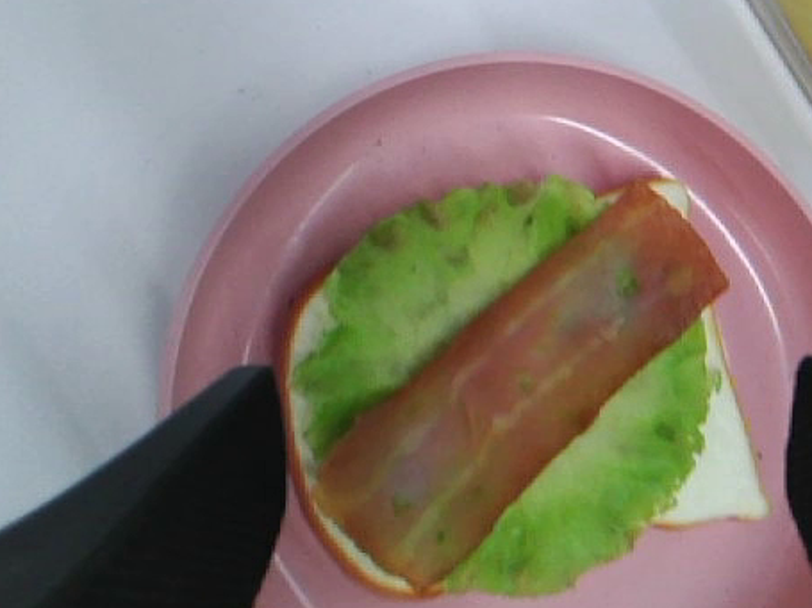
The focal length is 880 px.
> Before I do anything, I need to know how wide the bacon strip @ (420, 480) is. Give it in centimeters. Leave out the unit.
4.2
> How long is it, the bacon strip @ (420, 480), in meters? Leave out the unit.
0.124
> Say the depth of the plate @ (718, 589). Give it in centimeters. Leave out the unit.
27.2
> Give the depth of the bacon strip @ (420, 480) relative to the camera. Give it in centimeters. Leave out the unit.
22.7
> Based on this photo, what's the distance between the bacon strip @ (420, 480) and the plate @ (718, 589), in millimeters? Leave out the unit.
108
